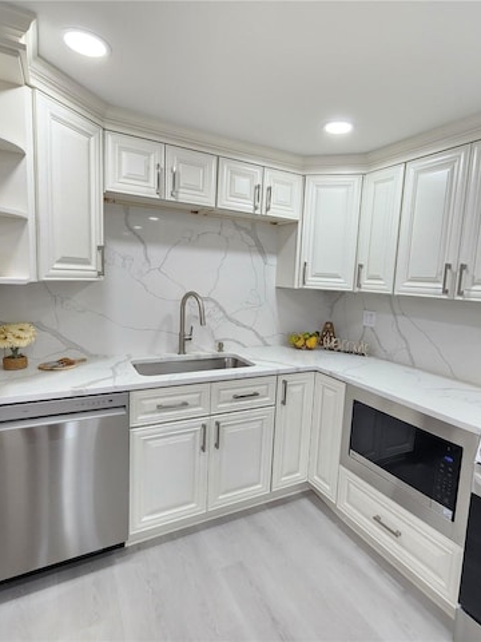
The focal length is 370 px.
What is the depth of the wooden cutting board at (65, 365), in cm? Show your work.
Edge pixels: (38, 369), (87, 359)
Actual size: about 27.5 cm
Size in the image = sqrt((87 - 38)^2 + (369 - 359)^2) = 50 px
Depth = focal length * actual size / size in the image = 370 * 27.5 / 50 = 203.5 cm
